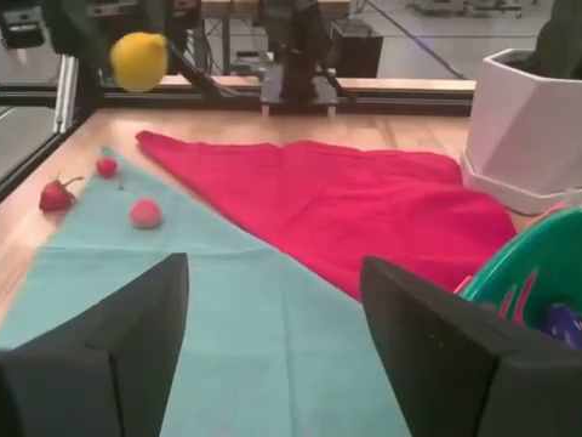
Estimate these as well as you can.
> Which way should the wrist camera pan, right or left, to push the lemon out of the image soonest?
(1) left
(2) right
2
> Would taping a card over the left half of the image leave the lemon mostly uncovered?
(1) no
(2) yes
1
